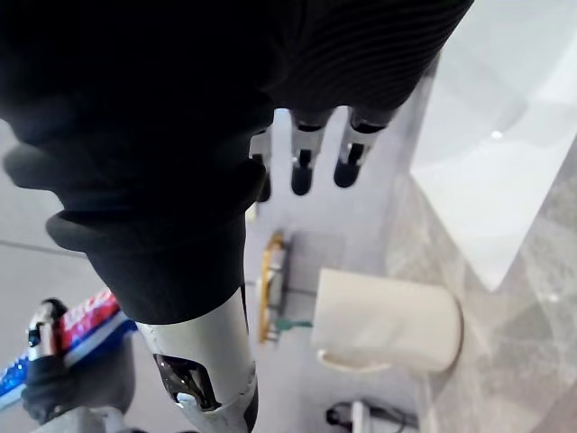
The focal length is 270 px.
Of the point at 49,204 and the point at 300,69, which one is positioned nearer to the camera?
the point at 300,69

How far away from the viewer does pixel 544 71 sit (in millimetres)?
270

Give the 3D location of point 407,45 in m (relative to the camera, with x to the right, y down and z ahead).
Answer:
(0.029, -0.041, 0.061)

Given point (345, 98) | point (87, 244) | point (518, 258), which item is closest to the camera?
point (87, 244)

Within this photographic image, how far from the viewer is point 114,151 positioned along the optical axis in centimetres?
4.7

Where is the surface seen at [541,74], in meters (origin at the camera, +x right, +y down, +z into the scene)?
(0.272, -0.160, 0.275)

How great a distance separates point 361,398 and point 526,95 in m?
0.95

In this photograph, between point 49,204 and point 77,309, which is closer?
point 77,309

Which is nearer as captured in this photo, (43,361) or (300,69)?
(300,69)

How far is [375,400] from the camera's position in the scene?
2.972 ft

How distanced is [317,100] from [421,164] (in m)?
0.41

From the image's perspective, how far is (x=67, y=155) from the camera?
0.153 ft

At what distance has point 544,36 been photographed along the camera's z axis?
27.4 cm

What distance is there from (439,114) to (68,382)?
1.742 ft

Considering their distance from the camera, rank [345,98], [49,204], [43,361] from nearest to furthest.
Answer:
[345,98] → [43,361] → [49,204]

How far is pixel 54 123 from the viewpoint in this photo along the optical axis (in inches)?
1.68

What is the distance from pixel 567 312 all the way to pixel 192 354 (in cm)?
19.6

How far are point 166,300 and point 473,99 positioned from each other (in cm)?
44.9

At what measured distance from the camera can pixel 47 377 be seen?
0.764ft

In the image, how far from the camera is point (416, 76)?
7.2cm

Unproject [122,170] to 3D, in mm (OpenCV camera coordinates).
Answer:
(-28, -10, 49)

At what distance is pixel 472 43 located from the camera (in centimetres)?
33.2
